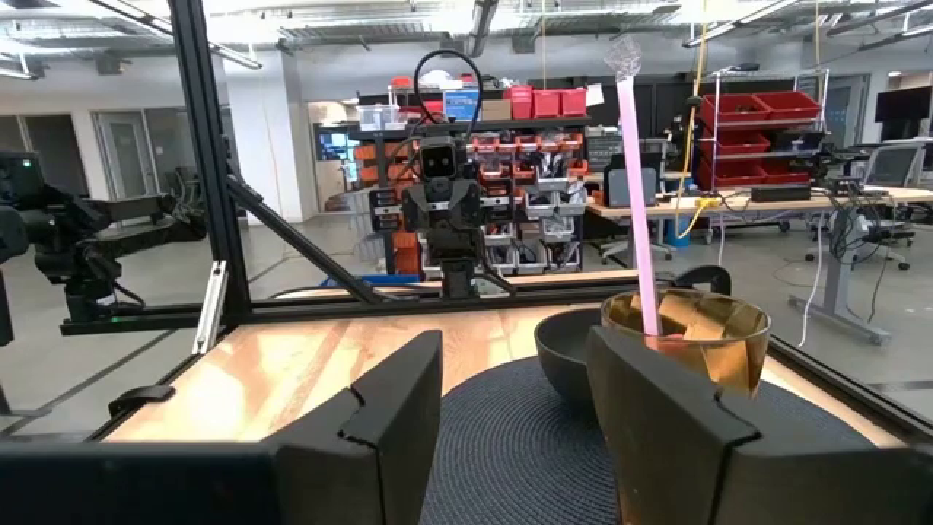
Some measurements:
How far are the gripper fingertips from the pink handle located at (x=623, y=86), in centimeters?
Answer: 15.2
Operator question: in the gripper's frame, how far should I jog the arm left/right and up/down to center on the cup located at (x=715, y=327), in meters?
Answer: right by 0.144; down by 0.084
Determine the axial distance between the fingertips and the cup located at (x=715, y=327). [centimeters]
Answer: 16.4
